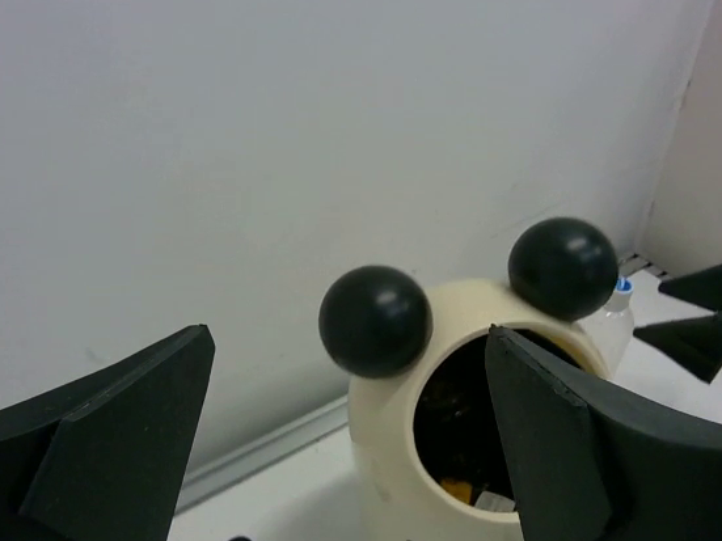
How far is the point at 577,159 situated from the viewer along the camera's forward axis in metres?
0.750

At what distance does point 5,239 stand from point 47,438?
43.5cm

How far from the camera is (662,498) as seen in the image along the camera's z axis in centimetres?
6.2

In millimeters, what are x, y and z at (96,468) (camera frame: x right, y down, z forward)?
(-46, 34, 88)

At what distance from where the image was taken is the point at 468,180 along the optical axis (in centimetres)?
66.3

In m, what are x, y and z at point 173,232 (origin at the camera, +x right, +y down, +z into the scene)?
(-0.182, -0.037, 0.499)

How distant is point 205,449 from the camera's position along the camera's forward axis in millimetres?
672

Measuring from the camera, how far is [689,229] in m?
0.868

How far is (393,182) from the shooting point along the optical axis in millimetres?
604

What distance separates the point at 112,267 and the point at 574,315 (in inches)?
16.05

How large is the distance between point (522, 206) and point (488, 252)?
82 millimetres

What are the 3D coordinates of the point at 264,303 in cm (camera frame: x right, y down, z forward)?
(-11.3, 3.8, 60.2)

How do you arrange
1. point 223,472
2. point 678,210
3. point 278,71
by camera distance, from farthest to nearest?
point 678,210 > point 223,472 > point 278,71

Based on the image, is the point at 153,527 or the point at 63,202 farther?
the point at 63,202

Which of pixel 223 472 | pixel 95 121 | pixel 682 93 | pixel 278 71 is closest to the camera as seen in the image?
pixel 95 121

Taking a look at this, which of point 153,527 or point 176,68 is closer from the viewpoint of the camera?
point 153,527

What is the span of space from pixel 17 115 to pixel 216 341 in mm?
301

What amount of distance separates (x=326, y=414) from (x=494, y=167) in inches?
15.82

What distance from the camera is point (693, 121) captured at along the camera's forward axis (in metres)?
0.799

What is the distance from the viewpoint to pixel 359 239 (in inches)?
24.53

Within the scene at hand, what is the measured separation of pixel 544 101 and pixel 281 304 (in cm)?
42.3

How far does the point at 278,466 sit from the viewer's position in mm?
636
